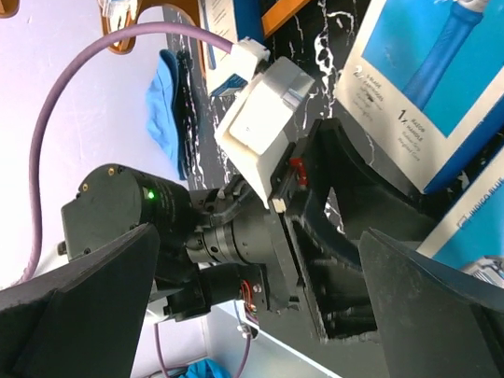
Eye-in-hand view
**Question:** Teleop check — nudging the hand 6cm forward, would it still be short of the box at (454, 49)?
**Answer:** Yes.

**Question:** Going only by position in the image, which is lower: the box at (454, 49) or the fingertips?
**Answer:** The fingertips.

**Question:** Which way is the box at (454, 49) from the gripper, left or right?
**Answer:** Right.

